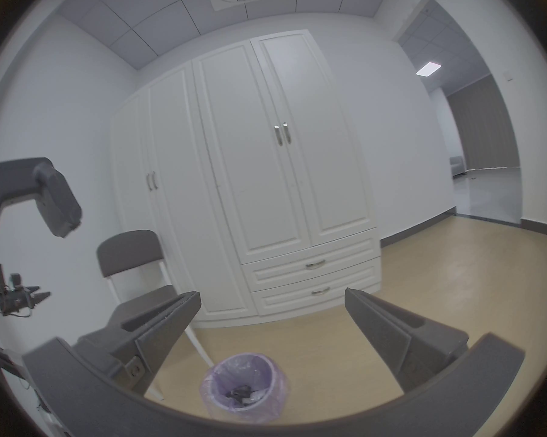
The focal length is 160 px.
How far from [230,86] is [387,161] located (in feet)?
4.710

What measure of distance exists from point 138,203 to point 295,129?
1.038 meters

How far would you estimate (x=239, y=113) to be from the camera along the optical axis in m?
0.716

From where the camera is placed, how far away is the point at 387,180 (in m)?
1.263

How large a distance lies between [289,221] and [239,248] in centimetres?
30.1

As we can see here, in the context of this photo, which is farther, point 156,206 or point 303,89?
point 156,206

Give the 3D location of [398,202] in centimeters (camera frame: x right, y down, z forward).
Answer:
(122.9, -15.2, 129.3)

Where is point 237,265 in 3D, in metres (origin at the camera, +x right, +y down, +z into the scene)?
(-0.197, 0.260, 0.835)

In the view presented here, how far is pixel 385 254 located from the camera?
4.085ft

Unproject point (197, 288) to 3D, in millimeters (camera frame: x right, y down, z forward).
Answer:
(-461, 428, 853)

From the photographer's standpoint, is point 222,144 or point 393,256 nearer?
point 222,144

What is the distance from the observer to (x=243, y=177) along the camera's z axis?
2.516 feet

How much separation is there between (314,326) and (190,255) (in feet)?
2.701

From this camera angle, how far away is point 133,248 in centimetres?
68.2

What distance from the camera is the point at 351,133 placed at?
720mm

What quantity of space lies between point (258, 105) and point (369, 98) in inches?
46.87

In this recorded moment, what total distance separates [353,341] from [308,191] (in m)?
0.781

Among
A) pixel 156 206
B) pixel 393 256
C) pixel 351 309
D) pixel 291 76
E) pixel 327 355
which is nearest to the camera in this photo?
pixel 351 309

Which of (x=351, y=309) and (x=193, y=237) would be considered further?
(x=193, y=237)

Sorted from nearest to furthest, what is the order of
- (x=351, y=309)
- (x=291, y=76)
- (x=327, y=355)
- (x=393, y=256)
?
(x=351, y=309) → (x=327, y=355) → (x=291, y=76) → (x=393, y=256)

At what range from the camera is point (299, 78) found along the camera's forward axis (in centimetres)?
67.5

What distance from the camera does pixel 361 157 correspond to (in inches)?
28.90

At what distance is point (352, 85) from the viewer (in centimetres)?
107.6
